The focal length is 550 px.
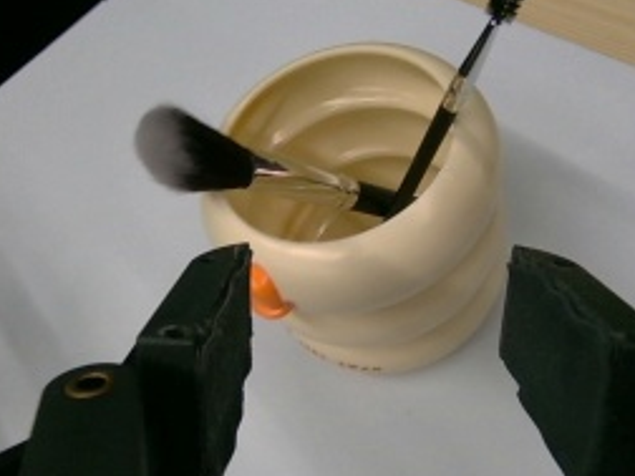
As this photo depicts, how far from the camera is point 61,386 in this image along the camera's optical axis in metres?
0.067

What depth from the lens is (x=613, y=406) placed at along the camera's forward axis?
7.0 cm

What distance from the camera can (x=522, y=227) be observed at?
248 mm

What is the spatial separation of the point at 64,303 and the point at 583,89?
0.992 feet

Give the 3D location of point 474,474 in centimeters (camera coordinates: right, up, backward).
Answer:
(6.0, -9.0, -20.5)

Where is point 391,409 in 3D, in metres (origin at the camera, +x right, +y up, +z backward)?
(0.031, -0.071, -0.225)

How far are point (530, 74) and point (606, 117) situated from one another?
0.156ft

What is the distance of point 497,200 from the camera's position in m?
0.173

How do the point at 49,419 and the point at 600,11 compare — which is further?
the point at 600,11

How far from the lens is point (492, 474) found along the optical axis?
203 mm

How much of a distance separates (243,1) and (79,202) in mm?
187

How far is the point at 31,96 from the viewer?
425mm

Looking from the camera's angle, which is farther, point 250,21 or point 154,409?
point 250,21

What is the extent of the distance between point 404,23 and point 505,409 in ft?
0.780

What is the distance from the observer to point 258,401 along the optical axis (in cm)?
24.5

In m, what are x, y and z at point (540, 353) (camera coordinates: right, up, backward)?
(0.036, -0.019, -0.087)

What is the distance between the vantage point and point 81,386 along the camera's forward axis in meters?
0.068

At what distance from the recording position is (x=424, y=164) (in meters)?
0.174

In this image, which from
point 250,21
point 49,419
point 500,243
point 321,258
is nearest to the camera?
point 49,419

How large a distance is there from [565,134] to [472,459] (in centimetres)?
16.1

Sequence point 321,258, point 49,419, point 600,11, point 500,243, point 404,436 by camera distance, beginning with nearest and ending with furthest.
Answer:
point 49,419 < point 321,258 < point 500,243 < point 404,436 < point 600,11

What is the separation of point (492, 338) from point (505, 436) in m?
0.040

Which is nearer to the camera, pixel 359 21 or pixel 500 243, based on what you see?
pixel 500 243
